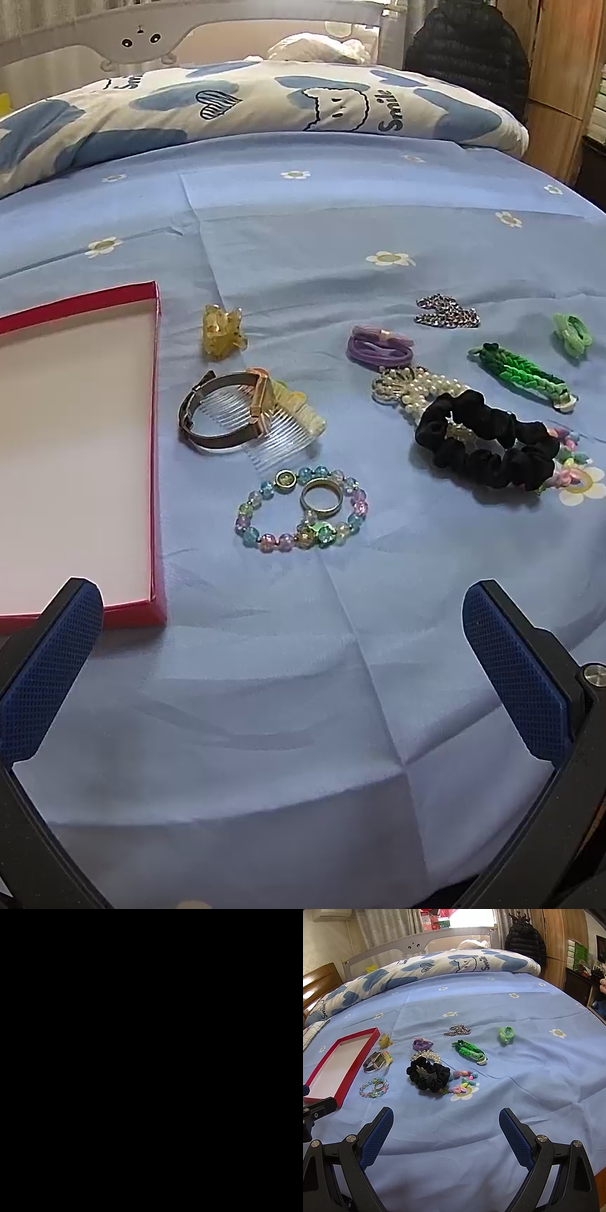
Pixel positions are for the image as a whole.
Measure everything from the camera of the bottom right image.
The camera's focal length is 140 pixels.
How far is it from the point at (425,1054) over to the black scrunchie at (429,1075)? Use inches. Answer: That's roughly 2.7 inches.
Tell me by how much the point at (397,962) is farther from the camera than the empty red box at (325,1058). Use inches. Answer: About 21.4 inches.
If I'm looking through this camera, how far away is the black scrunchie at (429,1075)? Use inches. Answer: Roughly 9.9 inches from the viewpoint.
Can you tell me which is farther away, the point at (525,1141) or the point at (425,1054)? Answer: That's the point at (425,1054).
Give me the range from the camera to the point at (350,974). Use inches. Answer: 49.2 inches.
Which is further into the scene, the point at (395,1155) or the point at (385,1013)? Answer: The more distant is the point at (385,1013).
